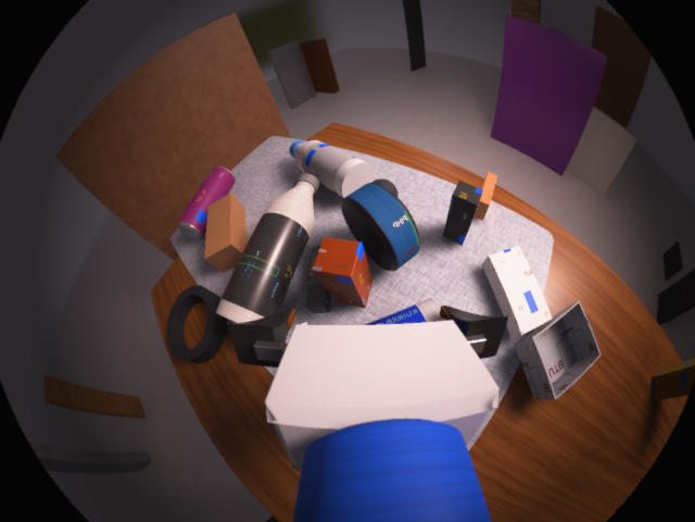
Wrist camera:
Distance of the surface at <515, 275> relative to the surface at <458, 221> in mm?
81
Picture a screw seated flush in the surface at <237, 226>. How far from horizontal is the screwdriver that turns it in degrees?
0
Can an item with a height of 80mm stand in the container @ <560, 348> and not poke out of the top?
No.
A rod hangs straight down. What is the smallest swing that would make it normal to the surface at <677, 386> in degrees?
90
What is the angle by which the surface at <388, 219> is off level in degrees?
30
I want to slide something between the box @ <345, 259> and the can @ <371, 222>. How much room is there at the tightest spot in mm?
15
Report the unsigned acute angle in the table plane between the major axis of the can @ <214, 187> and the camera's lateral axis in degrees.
77
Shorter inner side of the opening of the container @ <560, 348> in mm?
61
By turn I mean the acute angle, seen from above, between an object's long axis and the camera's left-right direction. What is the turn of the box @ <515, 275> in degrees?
79
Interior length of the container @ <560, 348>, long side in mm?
72
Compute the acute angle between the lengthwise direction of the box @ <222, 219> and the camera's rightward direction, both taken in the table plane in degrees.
70
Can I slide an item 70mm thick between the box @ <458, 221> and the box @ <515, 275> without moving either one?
No.
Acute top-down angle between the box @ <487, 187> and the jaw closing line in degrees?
56
